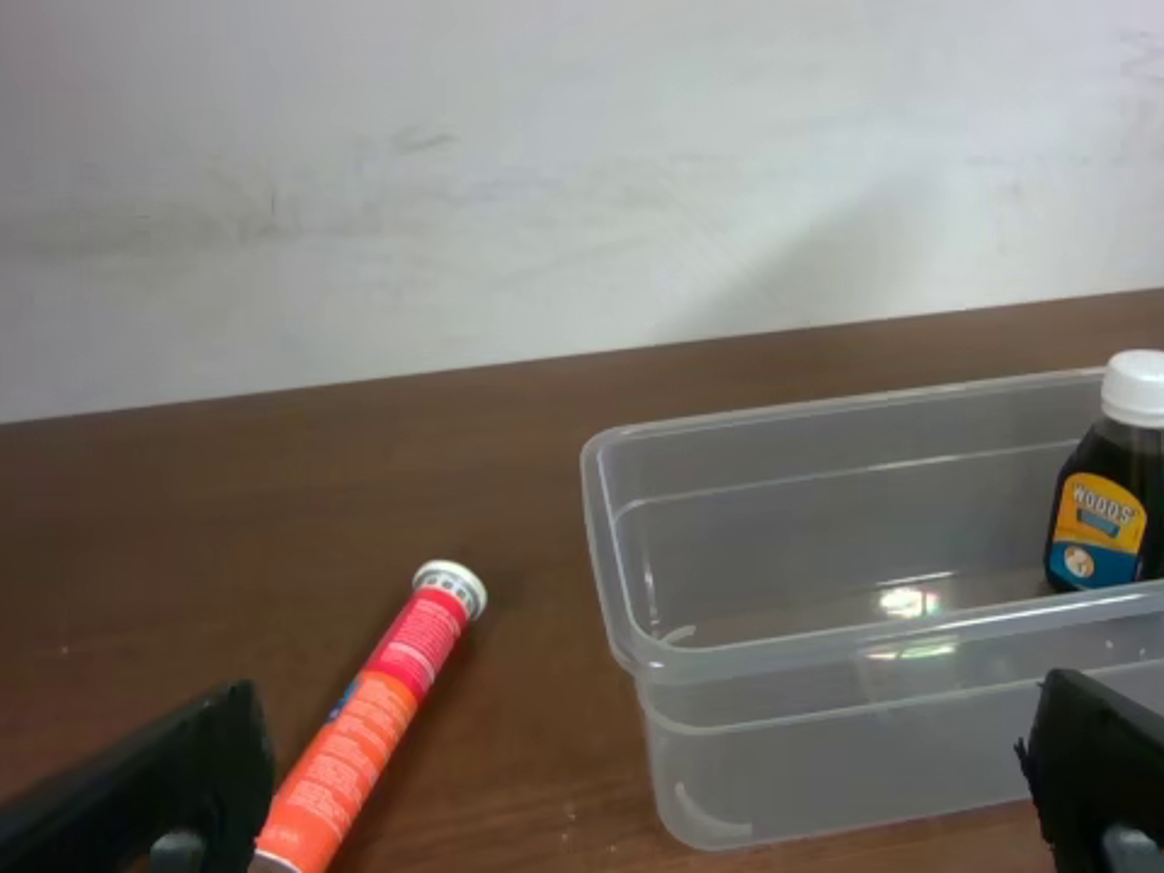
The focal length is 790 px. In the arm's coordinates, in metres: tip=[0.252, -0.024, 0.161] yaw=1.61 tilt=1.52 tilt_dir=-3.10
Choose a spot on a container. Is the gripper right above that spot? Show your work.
Container: at (791, 723)
Going straight down, the gripper lands: below the image
Error right in the image ≈ 0.034 m
Error up in the image ≈ 0.093 m
Image right, in the arm's axes = (cos(yaw), sin(yaw)) = (cos(1.61), sin(1.61)) = (-0.039, 0.999)
Image up, in the arm's axes = (-sin(yaw), cos(yaw)) = (-0.999, -0.039)
Move = error right × image right + error up × image up = 0.034 × (-0.039, 0.999) + 0.093 × (-0.999, -0.039) = (-0.094, 0.030) m
New position = tip + move = (0.252, -0.024) + (-0.094, 0.030) = (0.158, 0.006) m
Length of the move = √((-0.094)² + 0.030²) = 0.099 m
Lined up (within 0.02 m)? 0.099 ≥ 0.02, so no
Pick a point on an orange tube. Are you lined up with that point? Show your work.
Orange tube: at (323, 791)
Going straight down, the gripper lands: below the image
Error right in the image ≈ -0.119 m
Error up in the image ≈ 0.104 m
Image right, in the arm's axes = (cos(yaw), sin(yaw)) = (cos(1.61), sin(1.61)) = (-0.039, 0.999)
Image up, in the arm's axes = (-sin(yaw), cos(yaw)) = (-0.999, -0.039)
Move = error right × image right + error up × image up = -0.119 × (-0.039, 0.999) + 0.104 × (-0.999, -0.039) = (-0.099, -0.123) m
New position = tip + move = (0.252, -0.024) + (-0.099, -0.123) = (0.153, -0.147) m
Length of the move = √((-0.099)² + (-0.123)²) = 0.158 m
Lined up (within 0.02 m)? 0.158 ≥ 0.02, so no
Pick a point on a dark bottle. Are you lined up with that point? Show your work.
Dark bottle: at (1121, 520)
Going straight down, the gripper lands: below the image
Error right in the image ≈ 0.183 m
Error up in the image ≈ 0.197 m
Image right, in the arm's axes = (cos(yaw), sin(yaw)) = (cos(1.61), sin(1.61)) = (-0.039, 0.999)
Image up, in the arm's axes = (-sin(yaw), cos(yaw)) = (-0.999, -0.039)
Move = error right × image right + error up × image up = 0.183 × (-0.039, 0.999) + 0.197 × (-0.999, -0.039) = (-0.204, 0.175) m
New position = tip + move = (0.252, -0.024) + (-0.204, 0.175) = (0.048, 0.151) m
Length of the move = √((-0.204)² + 0.175²) = 0.269 m
Lined up (within 0.02 m)? 0.269 ≥ 0.02, so no
